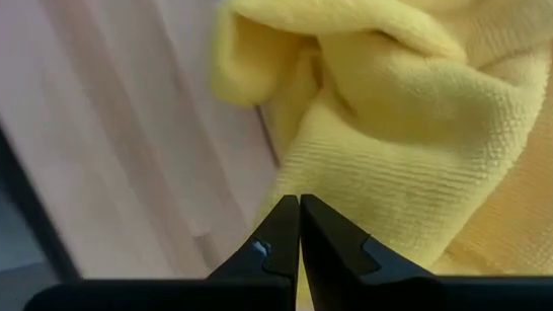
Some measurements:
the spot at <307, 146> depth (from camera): 4.7 inches
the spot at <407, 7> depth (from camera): 4.4 inches
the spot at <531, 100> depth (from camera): 3.9 inches
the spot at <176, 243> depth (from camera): 10.0 inches
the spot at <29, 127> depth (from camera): 9.4 inches
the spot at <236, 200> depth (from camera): 9.7 inches
